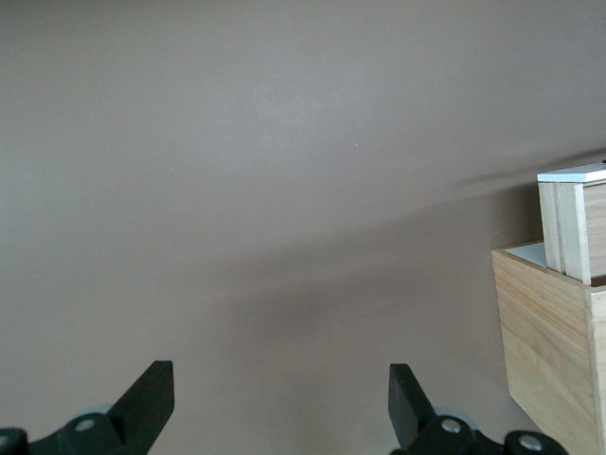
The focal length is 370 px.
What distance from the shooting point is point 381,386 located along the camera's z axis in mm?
605

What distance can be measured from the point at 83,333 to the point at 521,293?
26.28 inches

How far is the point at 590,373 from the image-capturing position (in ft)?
1.30

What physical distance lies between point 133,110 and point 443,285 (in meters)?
0.54

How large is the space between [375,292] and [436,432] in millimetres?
484

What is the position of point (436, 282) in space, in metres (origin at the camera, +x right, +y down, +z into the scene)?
(0.204, 0.081, 0.576)

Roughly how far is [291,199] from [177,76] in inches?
9.36

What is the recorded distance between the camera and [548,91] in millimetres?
525

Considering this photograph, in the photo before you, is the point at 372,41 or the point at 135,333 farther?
the point at 135,333

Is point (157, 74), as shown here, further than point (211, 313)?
No

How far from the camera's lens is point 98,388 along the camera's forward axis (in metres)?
0.61

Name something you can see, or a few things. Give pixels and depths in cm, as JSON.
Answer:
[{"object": "box", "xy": [544, 351], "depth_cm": 47.4}, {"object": "drawer", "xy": [574, 222], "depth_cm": 40.1}]

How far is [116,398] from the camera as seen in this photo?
60.9 centimetres

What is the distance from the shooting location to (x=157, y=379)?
13.6 cm

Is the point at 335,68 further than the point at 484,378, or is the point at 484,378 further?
the point at 484,378

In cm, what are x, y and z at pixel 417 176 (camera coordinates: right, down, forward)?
(16.5, -8.2, 54.6)

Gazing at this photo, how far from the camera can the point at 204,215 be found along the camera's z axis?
0.55 m

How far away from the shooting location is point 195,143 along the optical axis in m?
0.54
